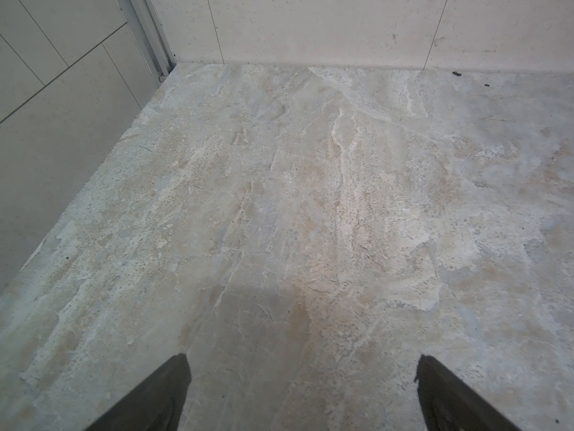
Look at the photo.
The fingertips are 55 millimetres off the floor.
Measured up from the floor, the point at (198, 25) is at 34 millimetres.
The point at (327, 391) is 0 millimetres above the floor.
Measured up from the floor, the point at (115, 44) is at 39 millimetres.
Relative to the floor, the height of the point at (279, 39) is 23 millimetres.
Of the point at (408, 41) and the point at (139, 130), the point at (408, 41) is higher.
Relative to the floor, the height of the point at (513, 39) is 26 millimetres.
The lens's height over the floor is 162 millimetres.
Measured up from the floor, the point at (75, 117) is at 15 millimetres.
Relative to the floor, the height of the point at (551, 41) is 23 millimetres.
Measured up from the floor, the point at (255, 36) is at 25 millimetres.
